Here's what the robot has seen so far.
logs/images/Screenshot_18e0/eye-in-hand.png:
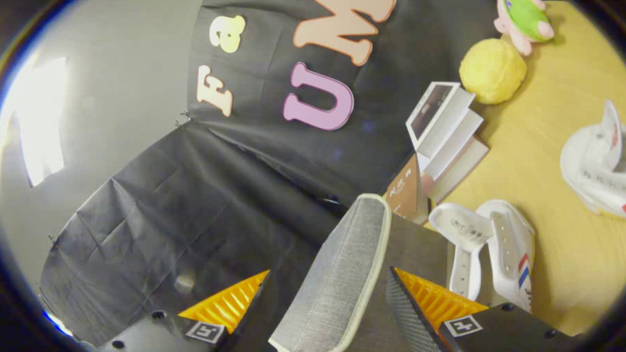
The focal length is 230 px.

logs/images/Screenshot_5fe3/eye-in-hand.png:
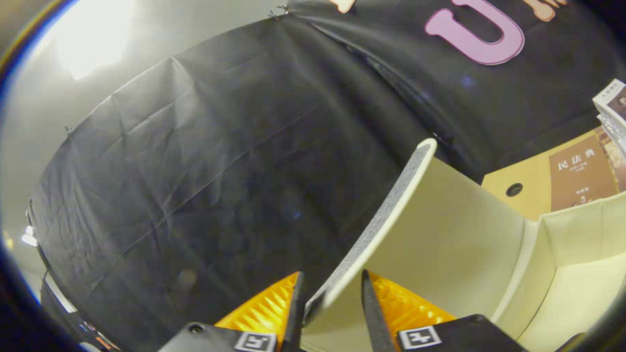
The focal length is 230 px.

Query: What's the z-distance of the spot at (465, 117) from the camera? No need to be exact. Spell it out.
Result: sixty-nine centimetres
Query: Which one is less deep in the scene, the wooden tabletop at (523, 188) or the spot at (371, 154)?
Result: the wooden tabletop at (523, 188)
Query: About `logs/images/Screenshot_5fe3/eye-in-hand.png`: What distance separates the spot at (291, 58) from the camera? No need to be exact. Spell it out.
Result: eighty-two centimetres
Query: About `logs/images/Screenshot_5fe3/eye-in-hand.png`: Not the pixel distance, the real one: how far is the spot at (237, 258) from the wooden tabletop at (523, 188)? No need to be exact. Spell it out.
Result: eighty-five centimetres
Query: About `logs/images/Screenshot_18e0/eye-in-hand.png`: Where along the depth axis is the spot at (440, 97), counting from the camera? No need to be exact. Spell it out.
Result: forty centimetres
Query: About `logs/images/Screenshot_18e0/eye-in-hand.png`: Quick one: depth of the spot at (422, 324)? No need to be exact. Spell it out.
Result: seven centimetres
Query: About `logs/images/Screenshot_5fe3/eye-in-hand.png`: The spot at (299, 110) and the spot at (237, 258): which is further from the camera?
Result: the spot at (299, 110)
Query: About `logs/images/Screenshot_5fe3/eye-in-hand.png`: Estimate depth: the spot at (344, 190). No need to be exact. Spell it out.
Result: sixty-nine centimetres
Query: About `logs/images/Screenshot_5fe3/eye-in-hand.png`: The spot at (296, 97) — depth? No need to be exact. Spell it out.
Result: seventy-seven centimetres
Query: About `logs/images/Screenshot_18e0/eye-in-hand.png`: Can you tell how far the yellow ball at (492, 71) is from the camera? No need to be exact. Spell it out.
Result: twenty-six centimetres
